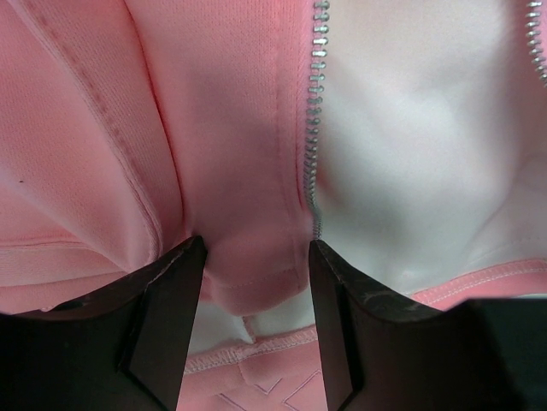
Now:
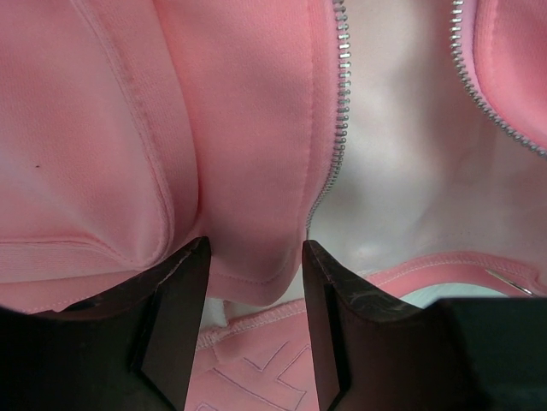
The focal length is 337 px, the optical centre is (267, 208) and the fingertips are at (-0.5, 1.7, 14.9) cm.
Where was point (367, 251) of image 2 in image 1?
[411, 271]
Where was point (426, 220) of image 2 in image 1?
[483, 231]
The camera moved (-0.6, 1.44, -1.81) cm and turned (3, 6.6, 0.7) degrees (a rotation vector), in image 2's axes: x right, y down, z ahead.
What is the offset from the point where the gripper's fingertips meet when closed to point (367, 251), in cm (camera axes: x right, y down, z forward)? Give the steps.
Match in image 1: (411, 271)
Lens distortion: small
With the camera's turn undone = (411, 271) rotated by (-3, -6.6, -0.7) degrees = (369, 285)
Disparity in y = 285 - 251 = 34 px
Pixels from centre = 285 - 208 = 77 px
Depth = (focal length * move down - pixels from centre * move ahead) / disparity = (337 * 1.44 - 77 * (-1.81)) / 34 = (485.28 - (-139.37)) / 34 = 624.65 / 34 = 18.4 cm
Right of the camera = (x - centre x) * depth / focal length = (367 - 267) * 18.4 / 337 = 5.5 cm
Down from the camera = (y - centre y) * depth / focal length = (251 - 208) * 18.4 / 337 = 2.3 cm
Offset = (right, down, depth) - fingertips = (5.5, 2.3, 18.4) - (-0.5, 1.7, 14.9) = (6.0, 0.6, 3.5) cm
Between the fingers? no
